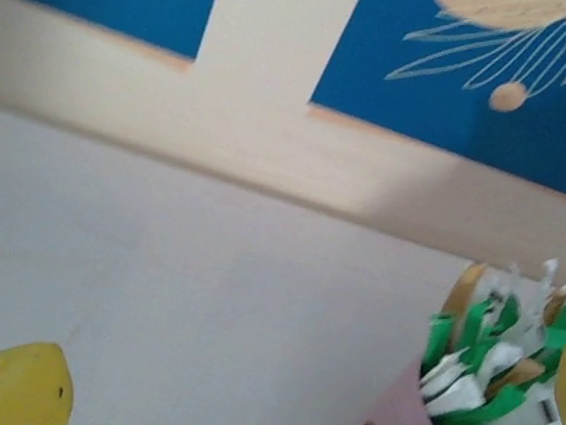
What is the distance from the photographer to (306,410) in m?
0.48

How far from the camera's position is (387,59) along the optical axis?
533 millimetres

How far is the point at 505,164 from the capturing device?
61.6 centimetres

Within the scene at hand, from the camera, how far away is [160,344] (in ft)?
1.55

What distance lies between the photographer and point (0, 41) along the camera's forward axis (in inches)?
21.39

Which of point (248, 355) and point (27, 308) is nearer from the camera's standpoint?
point (27, 308)

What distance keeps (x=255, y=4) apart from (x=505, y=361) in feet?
1.22

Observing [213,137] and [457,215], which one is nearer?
[213,137]

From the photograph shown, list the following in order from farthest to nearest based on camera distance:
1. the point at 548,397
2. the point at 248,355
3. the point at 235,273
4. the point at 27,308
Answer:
1. the point at 235,273
2. the point at 248,355
3. the point at 27,308
4. the point at 548,397

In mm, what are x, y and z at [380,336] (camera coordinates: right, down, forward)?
(99, 124, 565)

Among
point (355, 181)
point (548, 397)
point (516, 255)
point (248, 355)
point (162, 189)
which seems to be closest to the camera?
point (548, 397)

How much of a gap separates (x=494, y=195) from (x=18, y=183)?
518 millimetres

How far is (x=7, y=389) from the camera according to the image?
0.265 ft

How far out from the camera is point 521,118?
571mm

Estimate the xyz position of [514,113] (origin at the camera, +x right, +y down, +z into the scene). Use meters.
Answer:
(0.247, -0.105, 0.568)

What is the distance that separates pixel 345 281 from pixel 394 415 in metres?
0.24

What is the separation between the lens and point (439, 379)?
1.003 ft

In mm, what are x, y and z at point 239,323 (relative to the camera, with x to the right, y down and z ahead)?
(-39, 101, 516)

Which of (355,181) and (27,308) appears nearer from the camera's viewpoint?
(27,308)

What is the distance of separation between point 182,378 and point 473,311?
25.2 cm

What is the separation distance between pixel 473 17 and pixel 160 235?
0.37m

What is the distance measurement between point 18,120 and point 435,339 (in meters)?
0.48

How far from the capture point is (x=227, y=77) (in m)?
0.56
